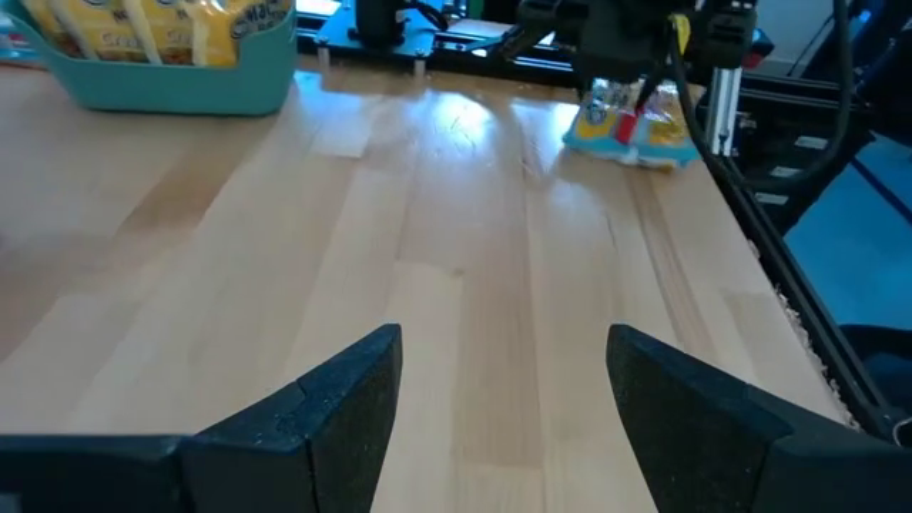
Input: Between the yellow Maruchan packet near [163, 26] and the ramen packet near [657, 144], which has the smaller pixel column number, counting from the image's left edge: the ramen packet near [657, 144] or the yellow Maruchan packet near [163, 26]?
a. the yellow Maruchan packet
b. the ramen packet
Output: a
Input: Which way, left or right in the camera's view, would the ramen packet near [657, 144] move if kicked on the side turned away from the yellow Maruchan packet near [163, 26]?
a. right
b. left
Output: b
